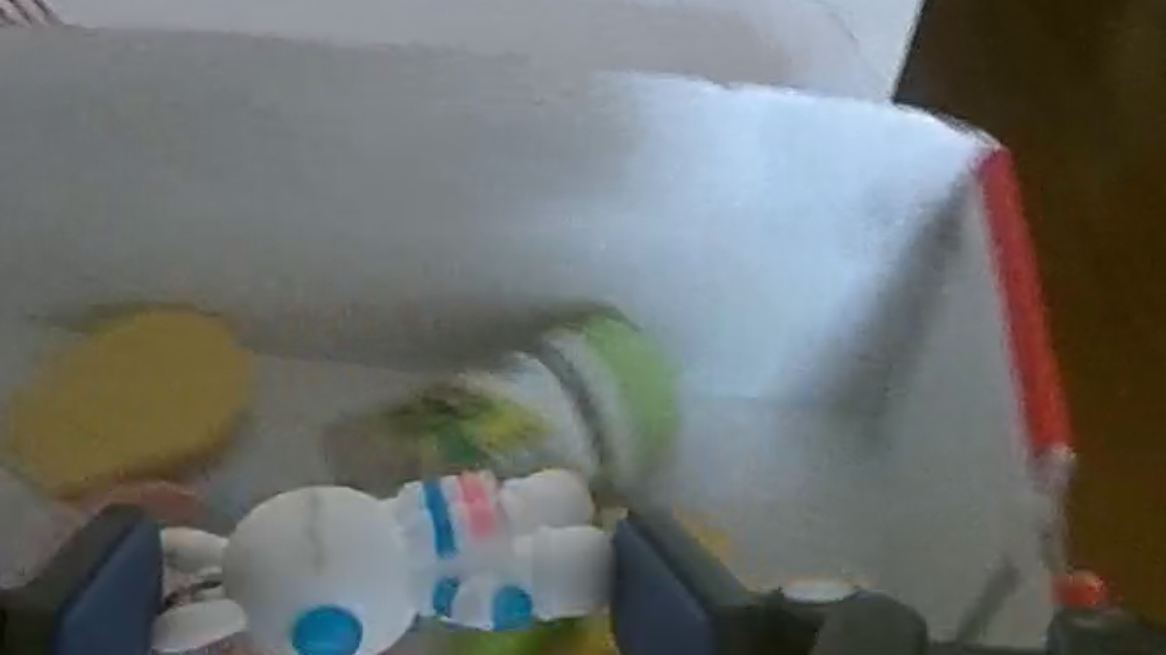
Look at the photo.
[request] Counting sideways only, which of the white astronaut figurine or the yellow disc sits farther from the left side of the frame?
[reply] the white astronaut figurine
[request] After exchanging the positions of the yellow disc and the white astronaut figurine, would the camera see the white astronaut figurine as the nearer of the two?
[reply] no
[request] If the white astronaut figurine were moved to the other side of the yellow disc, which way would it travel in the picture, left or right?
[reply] left
